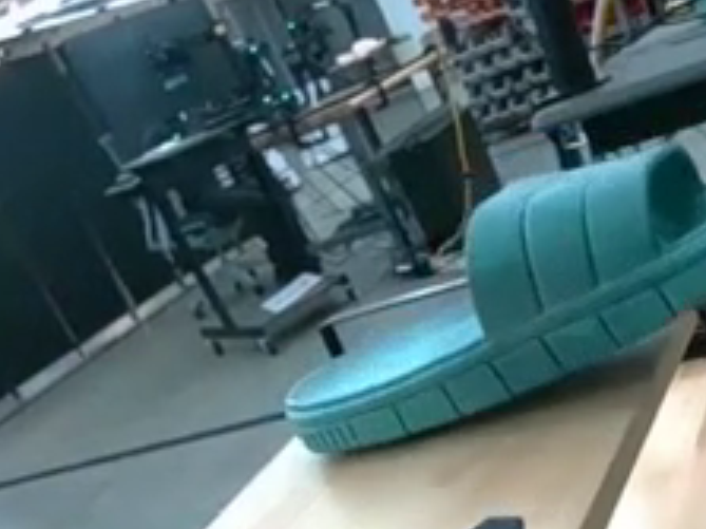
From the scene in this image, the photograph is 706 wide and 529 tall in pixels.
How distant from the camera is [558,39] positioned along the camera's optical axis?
1.05 m

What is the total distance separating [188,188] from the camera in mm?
4760

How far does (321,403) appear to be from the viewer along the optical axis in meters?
0.45

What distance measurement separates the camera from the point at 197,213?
4.82 meters

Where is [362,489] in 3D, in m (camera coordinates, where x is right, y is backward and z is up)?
(0.004, -0.424, -0.092)

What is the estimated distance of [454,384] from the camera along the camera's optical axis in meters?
0.40

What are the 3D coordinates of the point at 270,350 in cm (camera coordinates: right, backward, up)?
(-33.3, -457.1, -37.2)

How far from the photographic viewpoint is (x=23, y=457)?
466.6 centimetres

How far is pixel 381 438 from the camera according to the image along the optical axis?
1.415 ft

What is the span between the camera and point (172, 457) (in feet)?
12.61

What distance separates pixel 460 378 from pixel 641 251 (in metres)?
0.09

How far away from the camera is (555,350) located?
1.217 feet

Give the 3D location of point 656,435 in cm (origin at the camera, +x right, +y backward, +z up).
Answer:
(19.8, -64.7, -11.1)
